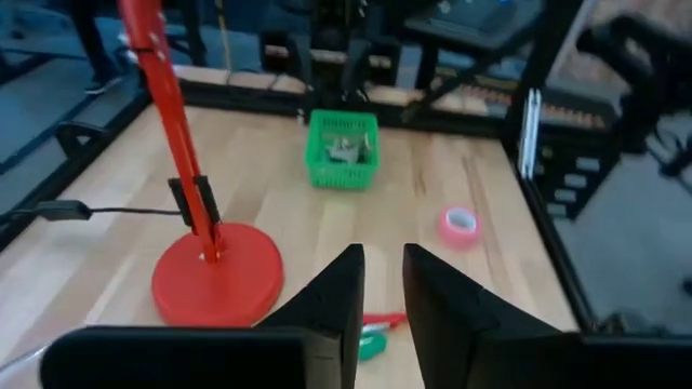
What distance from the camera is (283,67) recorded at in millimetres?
497

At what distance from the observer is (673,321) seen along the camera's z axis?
138.9 cm

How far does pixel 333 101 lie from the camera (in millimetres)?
678

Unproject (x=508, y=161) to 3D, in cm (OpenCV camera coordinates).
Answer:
(31.2, -7.1, 68.2)

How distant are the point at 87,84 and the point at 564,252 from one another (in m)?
3.081

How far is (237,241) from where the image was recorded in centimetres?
44.3

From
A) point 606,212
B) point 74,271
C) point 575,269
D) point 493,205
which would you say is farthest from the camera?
point 606,212

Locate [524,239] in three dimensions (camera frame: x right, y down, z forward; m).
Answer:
(0.268, 0.063, 0.531)

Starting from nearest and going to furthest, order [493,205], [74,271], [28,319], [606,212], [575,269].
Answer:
[28,319] < [74,271] < [575,269] < [493,205] < [606,212]

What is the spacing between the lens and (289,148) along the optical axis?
25.54 inches

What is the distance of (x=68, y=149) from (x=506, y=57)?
0.777 meters

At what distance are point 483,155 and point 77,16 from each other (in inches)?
105.12

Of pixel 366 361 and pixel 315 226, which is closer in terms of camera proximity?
pixel 366 361

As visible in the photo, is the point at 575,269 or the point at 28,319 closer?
the point at 28,319

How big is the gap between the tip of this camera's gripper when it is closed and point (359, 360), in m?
0.304

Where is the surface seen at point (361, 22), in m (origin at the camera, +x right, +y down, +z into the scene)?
(0.017, -0.241, 0.477)

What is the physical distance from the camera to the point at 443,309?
7.0cm

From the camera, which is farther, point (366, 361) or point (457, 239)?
point (457, 239)

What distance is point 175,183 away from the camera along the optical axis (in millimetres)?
306

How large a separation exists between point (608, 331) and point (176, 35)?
311.5cm

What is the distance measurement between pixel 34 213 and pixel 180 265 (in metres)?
0.243

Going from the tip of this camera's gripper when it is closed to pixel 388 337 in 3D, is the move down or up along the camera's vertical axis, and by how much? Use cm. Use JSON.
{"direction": "down", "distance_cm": 14.1}

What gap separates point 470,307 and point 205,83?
83.1cm

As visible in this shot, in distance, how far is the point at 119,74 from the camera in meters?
2.570

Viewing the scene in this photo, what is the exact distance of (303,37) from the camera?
46.9 centimetres

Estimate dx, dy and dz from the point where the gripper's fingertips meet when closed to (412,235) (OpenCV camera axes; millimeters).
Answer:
(83, 36, 407)

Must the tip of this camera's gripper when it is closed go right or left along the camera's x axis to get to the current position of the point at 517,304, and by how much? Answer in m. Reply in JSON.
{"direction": "right", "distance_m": 0.205}
